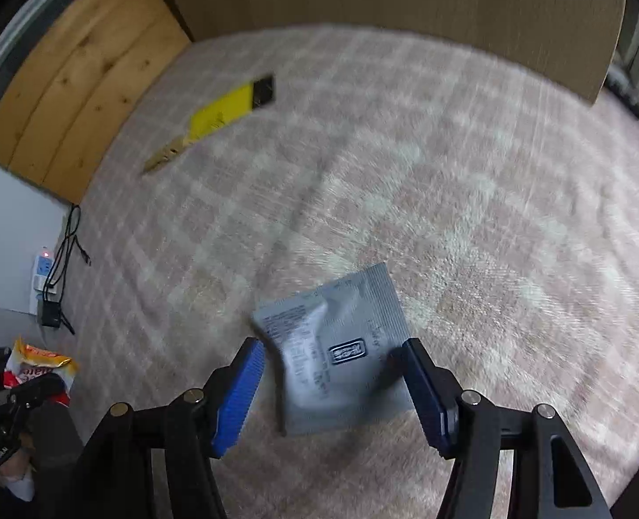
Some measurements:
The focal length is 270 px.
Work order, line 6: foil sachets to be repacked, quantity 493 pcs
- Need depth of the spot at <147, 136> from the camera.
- Approx. 27.6 cm
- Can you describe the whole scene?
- Two dark gripper fingers, one with a blue ribbed pad showing, are on either side of a silver-grey packet lying on a pale checked fabric. Further back on the fabric is a yellow and black strip with a brownish end. Wooden boards, a power strip with a black cable and a colourful snack-like wrapper can be seen along the left side.
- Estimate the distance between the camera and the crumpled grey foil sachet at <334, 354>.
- Approx. 13.3 cm
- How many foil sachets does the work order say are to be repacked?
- 493 pcs
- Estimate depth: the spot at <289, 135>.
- Approx. 18.3 cm
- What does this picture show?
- A black gripper is positioned around a silver-grey packet on a checked cloth surface.
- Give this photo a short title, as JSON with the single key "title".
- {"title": "Gripper Reaching for a Silver Packet on Checked Fabric"}
